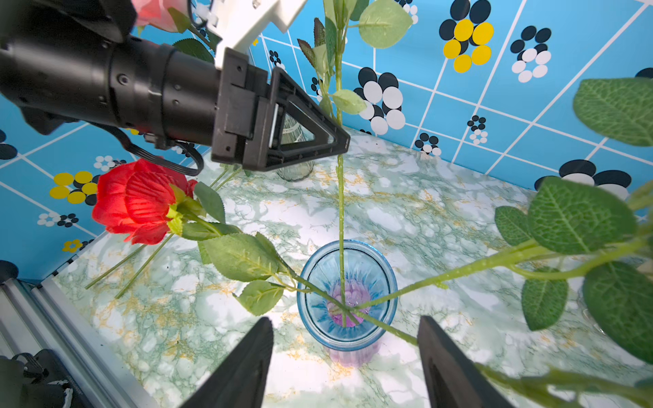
1. Quick one: tapping the vase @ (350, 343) to move it nearer the red rose @ (137, 199). left or right side, as seen in the image?
Right.
2. Which way should the wrist shift in the image, right or left, to go from hovering above the vase to hovering above the red rose @ (137, 199)?
Left.
3. After mirroring the image top-to-bottom, which would appear higher, the vase or the red rose @ (137, 199)?
The vase.
